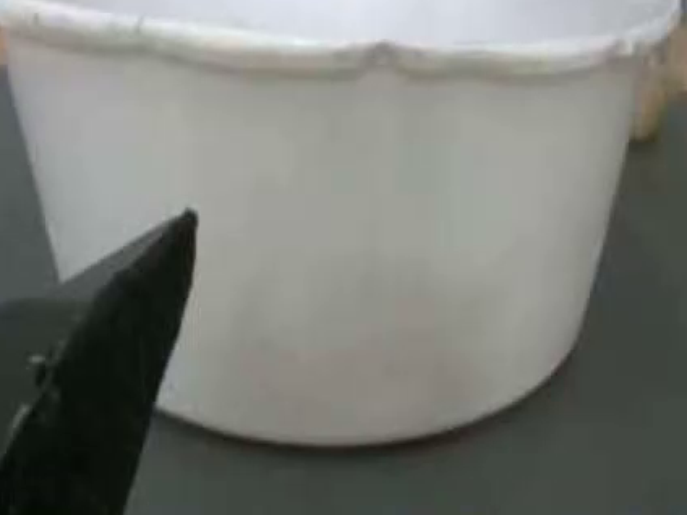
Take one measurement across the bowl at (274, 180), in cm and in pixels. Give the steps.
Physical size ≈ 17.2 cm
Opposite edges: (29, 162), (612, 207)
Size in pixels = √((612 - 29)² + (207 - 162)²) = 585 px
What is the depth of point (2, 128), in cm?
42.1
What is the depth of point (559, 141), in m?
0.209
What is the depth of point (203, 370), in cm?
21.9
